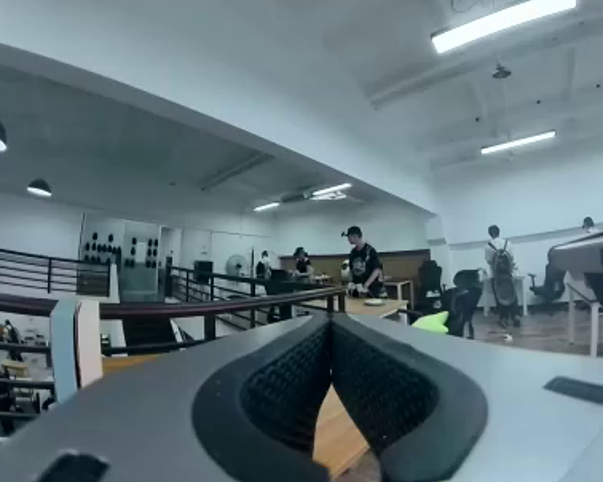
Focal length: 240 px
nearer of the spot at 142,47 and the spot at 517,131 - The spot at 142,47.
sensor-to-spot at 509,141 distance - 9 ft.
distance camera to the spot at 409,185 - 11 ft.
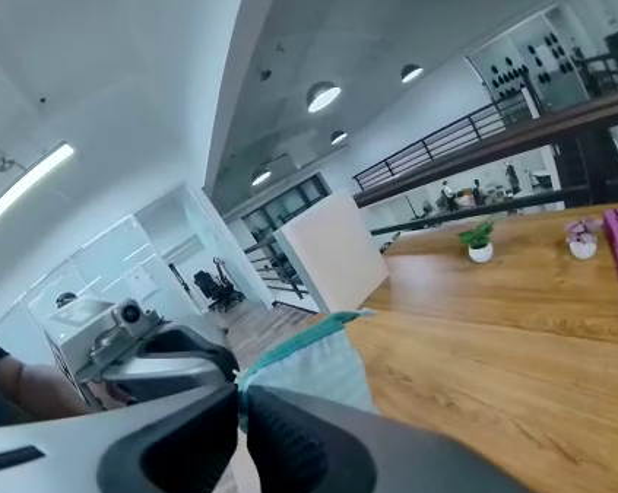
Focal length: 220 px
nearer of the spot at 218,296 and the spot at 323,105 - The spot at 323,105.
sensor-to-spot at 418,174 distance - 3 ft.
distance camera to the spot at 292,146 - 17 ft.
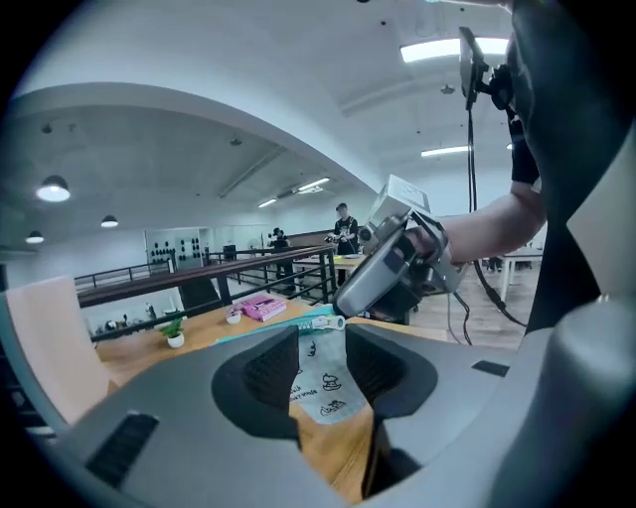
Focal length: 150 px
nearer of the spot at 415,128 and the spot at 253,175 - The spot at 415,128.
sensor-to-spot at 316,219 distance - 17 ft.
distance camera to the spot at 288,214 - 19 ft.
